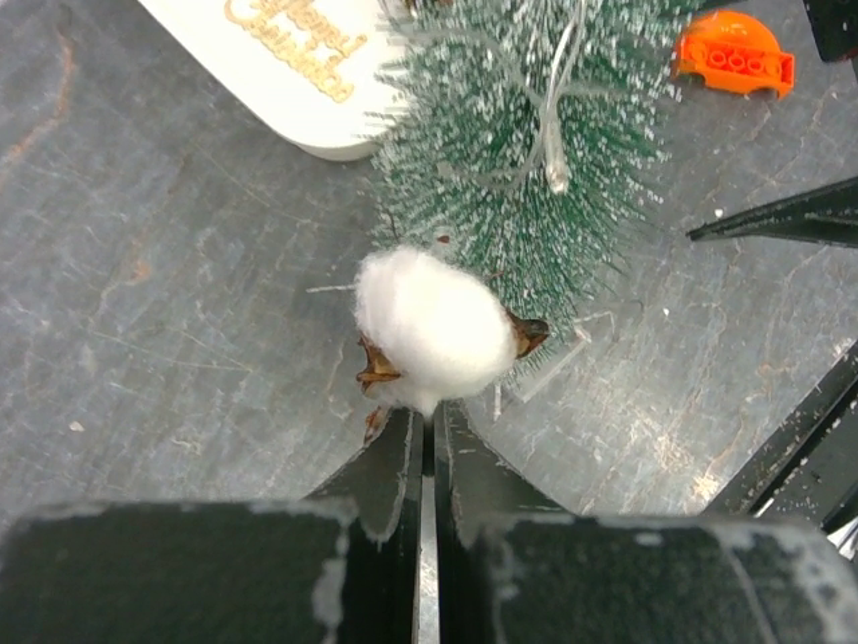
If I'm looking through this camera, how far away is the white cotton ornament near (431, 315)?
10.5 centimeters
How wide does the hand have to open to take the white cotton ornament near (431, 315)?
2.6 centimeters
